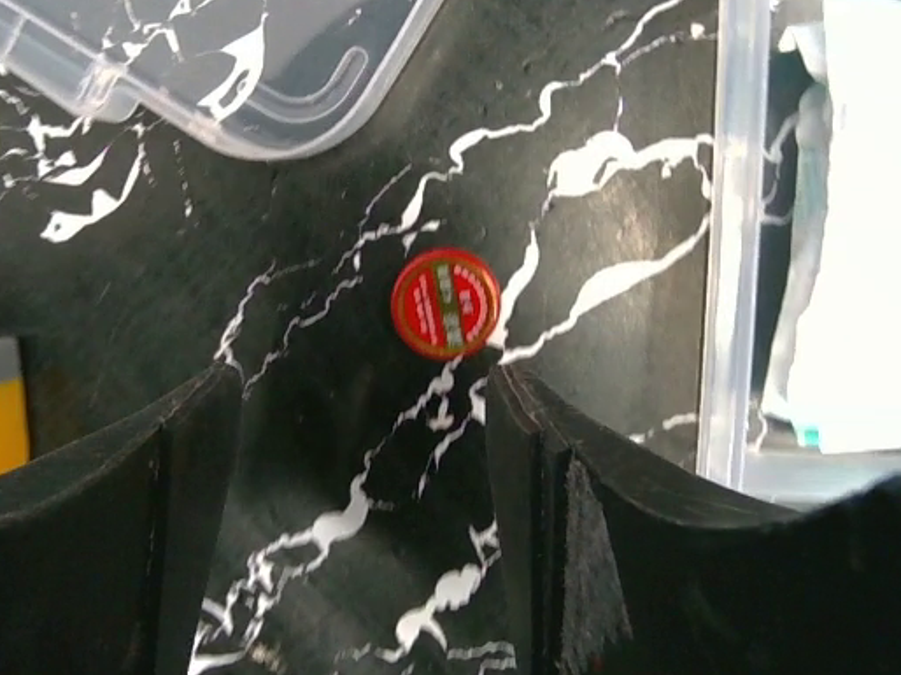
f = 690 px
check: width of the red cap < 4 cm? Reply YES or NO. YES
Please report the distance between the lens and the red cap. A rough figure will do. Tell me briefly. Close to 16 cm.
